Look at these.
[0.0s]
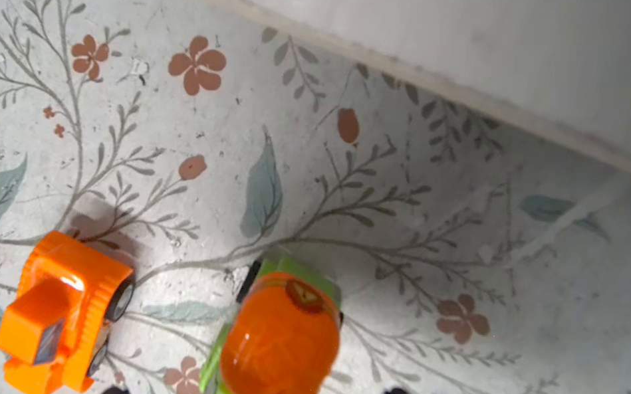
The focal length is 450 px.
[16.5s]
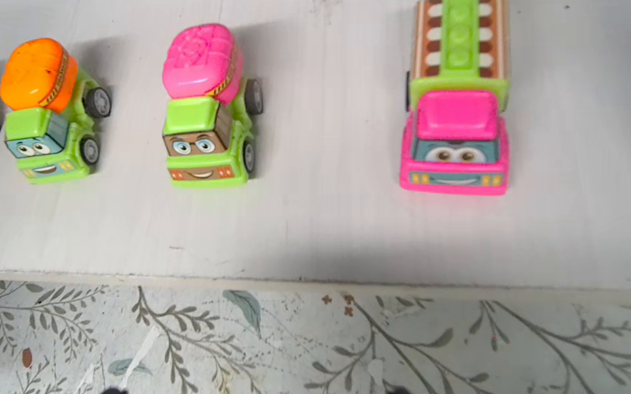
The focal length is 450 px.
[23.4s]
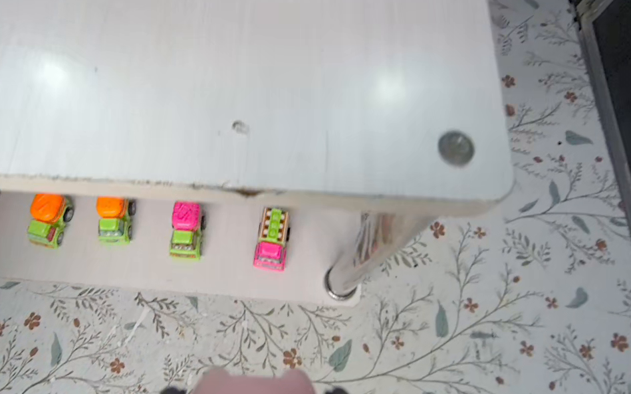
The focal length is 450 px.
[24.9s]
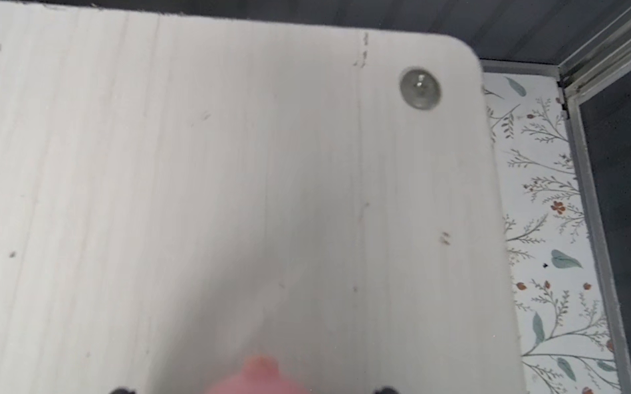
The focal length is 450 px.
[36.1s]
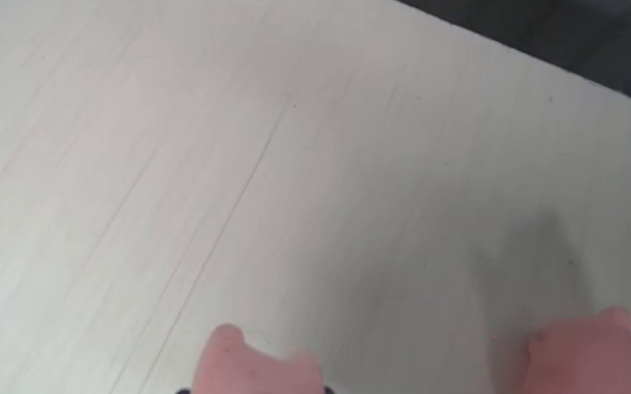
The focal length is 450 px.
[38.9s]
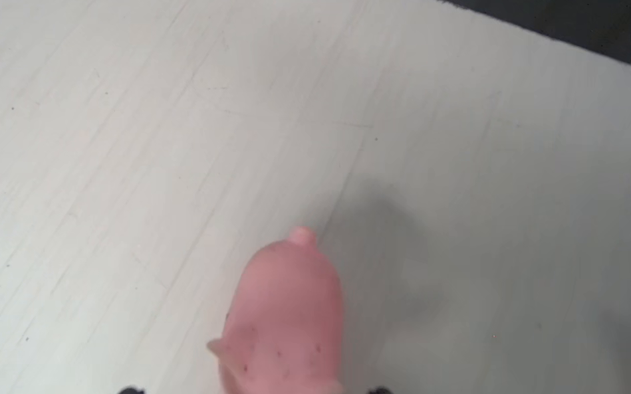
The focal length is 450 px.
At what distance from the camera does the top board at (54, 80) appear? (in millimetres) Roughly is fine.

Maybe 159 mm.

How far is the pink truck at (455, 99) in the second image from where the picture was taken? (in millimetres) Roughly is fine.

Roughly 125 mm.

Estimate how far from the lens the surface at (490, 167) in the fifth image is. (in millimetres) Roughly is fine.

It's roughly 174 mm from the lens.

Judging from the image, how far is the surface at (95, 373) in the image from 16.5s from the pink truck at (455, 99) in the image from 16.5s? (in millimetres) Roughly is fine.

Around 203 mm.

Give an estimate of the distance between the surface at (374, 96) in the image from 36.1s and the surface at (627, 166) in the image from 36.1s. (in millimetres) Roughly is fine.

About 95 mm, straight-line.

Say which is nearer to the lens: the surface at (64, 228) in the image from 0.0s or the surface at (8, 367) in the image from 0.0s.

It looks like the surface at (8, 367) in the image from 0.0s is nearer.

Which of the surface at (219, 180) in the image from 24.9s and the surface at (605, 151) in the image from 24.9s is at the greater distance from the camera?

the surface at (605, 151) in the image from 24.9s

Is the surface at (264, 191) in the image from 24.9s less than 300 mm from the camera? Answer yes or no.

Yes

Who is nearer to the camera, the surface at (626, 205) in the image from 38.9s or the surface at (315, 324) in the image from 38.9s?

The surface at (315, 324) in the image from 38.9s is closer.

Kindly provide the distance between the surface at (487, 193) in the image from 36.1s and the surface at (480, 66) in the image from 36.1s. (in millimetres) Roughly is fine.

Around 51 mm, point to point.

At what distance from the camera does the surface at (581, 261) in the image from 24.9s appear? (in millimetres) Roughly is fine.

Its depth is about 520 mm.

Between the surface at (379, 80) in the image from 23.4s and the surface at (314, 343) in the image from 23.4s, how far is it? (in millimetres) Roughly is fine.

357 mm

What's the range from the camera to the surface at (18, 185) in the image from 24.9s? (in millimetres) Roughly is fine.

Around 111 mm.

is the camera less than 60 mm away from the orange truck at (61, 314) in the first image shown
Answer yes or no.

No

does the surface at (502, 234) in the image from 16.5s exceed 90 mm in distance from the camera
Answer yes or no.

Yes

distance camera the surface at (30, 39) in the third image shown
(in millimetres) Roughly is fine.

That's 165 mm.

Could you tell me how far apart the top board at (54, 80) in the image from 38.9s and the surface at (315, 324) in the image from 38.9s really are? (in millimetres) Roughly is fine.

Straight line: 132 mm.

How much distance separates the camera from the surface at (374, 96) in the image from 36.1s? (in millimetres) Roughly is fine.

Somewhere near 176 mm.

